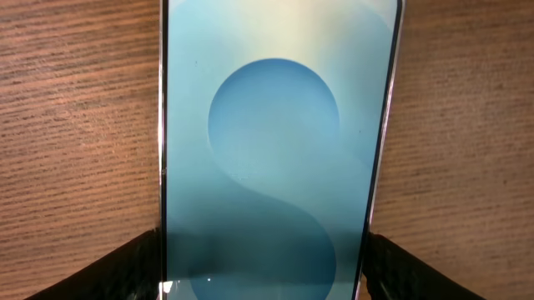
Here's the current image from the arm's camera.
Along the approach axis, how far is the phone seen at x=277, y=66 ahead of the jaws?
1.1 centimeters.
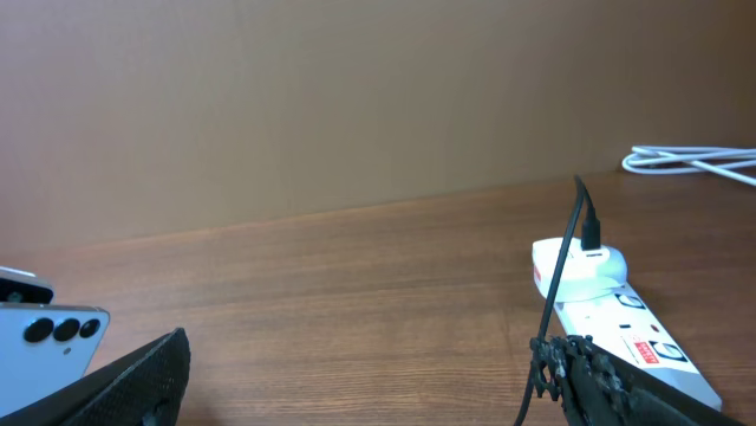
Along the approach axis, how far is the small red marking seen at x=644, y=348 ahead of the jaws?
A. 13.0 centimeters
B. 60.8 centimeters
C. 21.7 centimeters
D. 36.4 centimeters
A
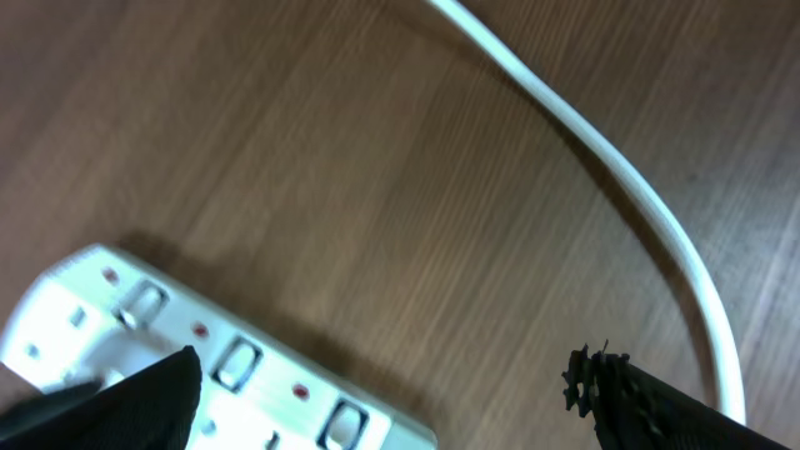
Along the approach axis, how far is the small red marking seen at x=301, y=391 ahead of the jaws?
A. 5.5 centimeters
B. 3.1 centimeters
A
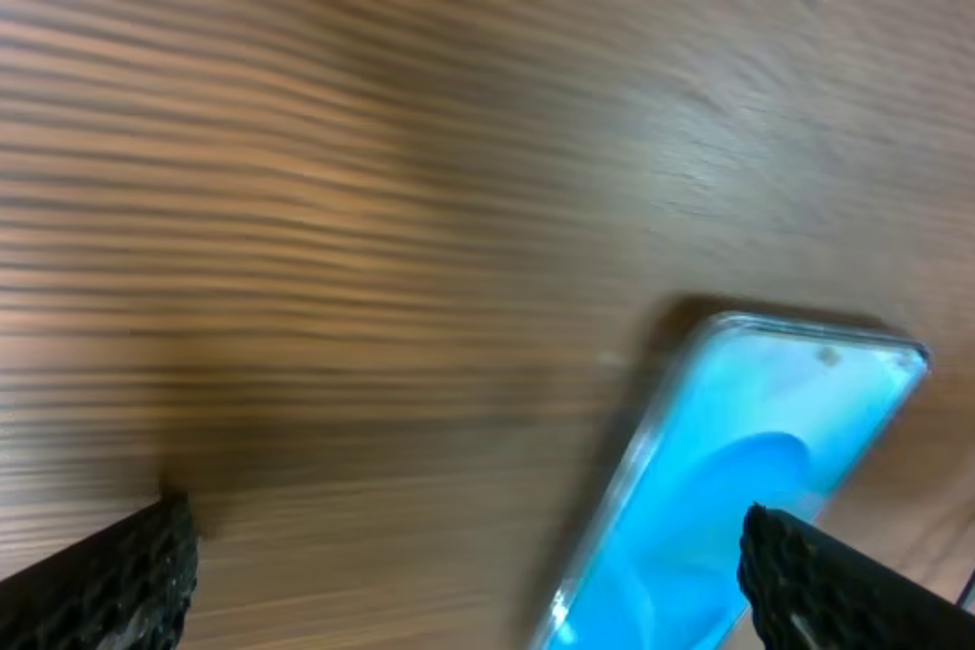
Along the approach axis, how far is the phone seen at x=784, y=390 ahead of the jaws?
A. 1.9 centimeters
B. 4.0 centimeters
B
